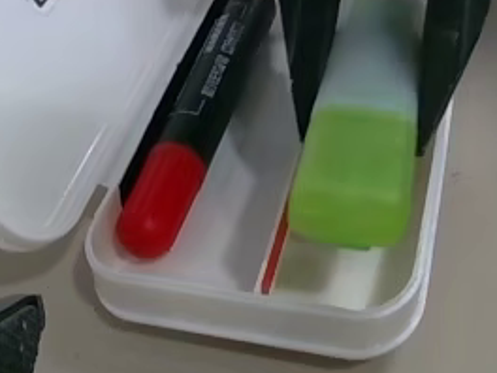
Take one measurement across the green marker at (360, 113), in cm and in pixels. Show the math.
True span ≈ 2.5 cm
Endpoints: (314, 107), (417, 121)
Apparent span = √((417 - 314)² + (121 - 107)²) = 104 px
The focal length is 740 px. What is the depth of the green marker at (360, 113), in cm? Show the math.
Depth = focal length × true span / apparent span = 740 × 2.5 / 104 = 17.8 cm
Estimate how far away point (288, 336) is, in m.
0.177
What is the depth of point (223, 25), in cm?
23.2
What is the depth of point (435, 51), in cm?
18.0
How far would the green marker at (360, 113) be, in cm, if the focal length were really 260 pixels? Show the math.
Depth = focal length × true span / apparent span = 260 × 2.5 / 104 = 6.2 cm
